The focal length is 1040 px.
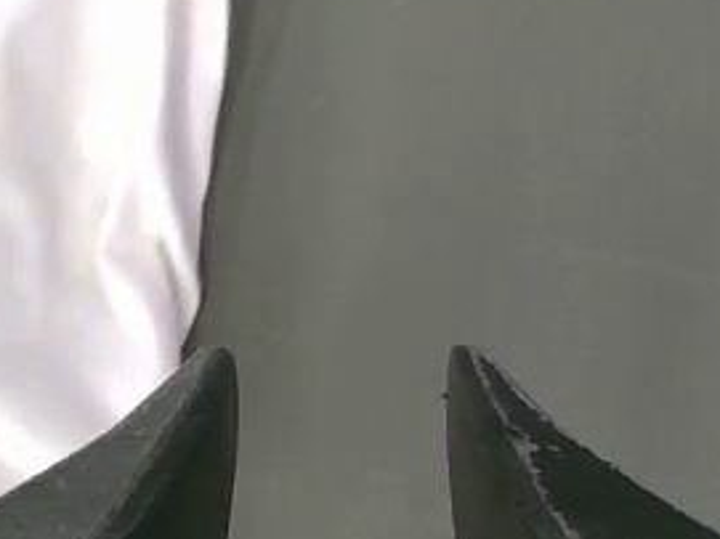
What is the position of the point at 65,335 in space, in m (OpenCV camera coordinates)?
(-0.073, 0.016, 0.259)

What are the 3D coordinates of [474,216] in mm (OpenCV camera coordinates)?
(30, -14, 278)

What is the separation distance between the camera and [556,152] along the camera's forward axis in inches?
10.93

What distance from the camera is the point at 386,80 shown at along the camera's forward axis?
0.279 metres

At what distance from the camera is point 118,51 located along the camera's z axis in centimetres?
25.8

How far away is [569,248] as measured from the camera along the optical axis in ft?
0.909

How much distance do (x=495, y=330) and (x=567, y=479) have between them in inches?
7.17

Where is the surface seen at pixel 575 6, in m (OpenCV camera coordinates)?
(0.058, -0.071, 0.278)

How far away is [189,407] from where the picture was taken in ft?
0.380

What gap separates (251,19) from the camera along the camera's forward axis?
11.01 inches

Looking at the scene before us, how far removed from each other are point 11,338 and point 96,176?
1.77 inches

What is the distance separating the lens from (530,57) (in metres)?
0.278

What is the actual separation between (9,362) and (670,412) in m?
0.170

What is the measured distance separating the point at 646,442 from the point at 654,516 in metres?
0.196

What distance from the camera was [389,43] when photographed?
0.915 ft

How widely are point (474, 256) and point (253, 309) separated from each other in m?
0.060

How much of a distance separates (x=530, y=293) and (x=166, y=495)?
0.196m

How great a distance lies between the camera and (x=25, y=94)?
256 millimetres
